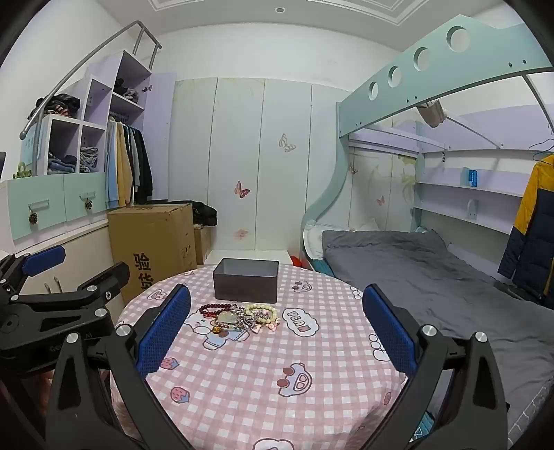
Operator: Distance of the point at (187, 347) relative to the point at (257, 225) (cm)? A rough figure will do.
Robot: Roughly 144 cm.
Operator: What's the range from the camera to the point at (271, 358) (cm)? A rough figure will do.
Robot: Roughly 29 cm.
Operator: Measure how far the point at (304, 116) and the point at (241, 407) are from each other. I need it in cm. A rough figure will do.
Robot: Roughly 179 cm.
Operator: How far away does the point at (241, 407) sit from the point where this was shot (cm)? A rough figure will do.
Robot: Roughly 19 cm.
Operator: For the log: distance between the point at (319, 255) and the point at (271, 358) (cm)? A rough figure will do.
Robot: Roughly 123 cm.
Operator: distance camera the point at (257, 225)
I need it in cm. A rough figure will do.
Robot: Roughly 172 cm.
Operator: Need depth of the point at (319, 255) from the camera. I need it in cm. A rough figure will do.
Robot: Roughly 147 cm.
